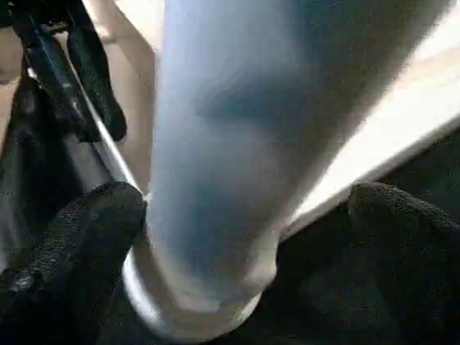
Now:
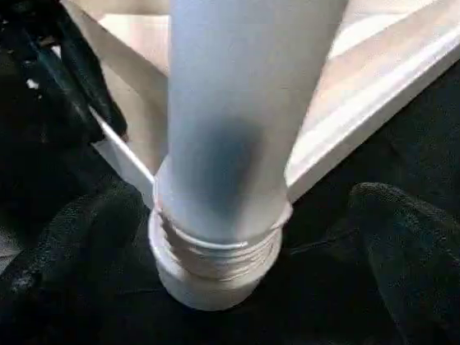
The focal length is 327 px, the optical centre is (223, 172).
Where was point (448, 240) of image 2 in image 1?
on the gripper
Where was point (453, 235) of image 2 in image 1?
on the gripper
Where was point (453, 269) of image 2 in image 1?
on the gripper
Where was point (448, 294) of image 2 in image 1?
on the gripper
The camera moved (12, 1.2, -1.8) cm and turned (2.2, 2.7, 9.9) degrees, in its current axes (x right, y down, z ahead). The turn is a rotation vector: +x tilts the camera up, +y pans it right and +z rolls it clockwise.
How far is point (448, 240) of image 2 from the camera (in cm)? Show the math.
In image 1: it moves with the camera, so can't triangulate
Depth by eye ≈ 7.1 cm
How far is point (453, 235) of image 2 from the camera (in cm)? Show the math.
In image 1: it moves with the camera, so can't triangulate
Depth by eye ≈ 7.2 cm
